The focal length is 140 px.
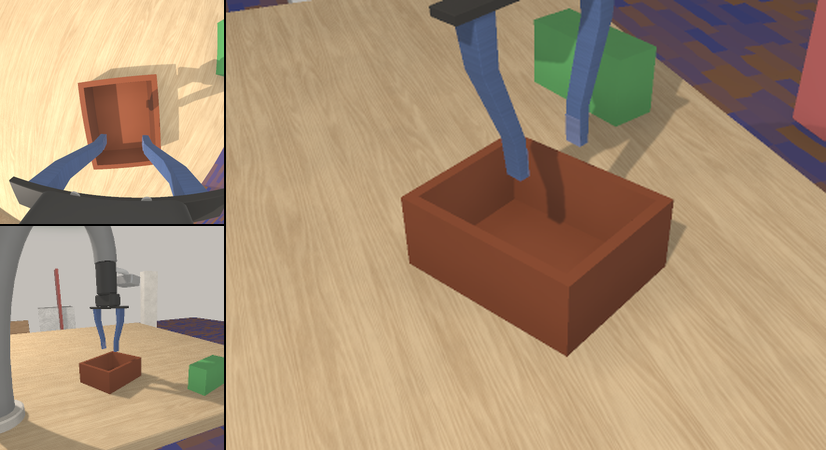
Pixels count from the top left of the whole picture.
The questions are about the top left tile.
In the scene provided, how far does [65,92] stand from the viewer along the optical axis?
0.842 feet

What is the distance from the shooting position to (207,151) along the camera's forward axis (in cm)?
25.1

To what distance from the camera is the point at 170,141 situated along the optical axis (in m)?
0.255

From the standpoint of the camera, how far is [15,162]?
308mm

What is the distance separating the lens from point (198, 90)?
0.230 metres

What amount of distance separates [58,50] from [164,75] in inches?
7.76

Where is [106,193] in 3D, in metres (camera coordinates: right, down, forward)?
(-0.019, 0.186, 0.295)

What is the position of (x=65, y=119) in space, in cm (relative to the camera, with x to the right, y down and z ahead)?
(-9.0, 1.4, 26.7)

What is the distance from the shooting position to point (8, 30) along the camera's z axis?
244 mm

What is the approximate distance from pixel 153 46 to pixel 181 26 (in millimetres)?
69

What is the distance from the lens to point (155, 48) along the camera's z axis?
0.224 m

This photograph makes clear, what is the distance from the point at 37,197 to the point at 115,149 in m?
0.207

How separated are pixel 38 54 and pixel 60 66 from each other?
0.060 m

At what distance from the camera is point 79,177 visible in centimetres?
29.2

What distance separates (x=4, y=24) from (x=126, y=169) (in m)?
0.439

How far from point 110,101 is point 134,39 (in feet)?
0.377

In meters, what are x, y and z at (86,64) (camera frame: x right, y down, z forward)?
(-0.045, -0.082, 0.243)

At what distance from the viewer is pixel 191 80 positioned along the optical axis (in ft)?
0.747
